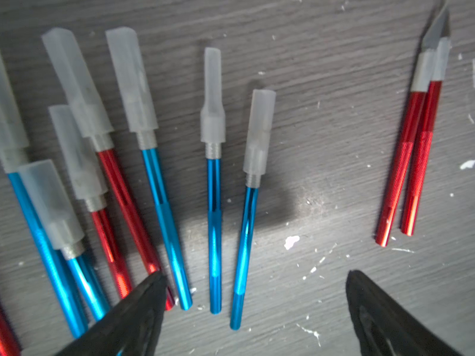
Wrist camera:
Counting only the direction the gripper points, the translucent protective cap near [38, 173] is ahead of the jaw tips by 1.9 cm.
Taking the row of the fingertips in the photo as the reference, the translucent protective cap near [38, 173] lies above it.
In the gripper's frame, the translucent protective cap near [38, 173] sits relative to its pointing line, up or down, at 4.6 cm up.
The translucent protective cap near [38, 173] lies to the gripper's left.
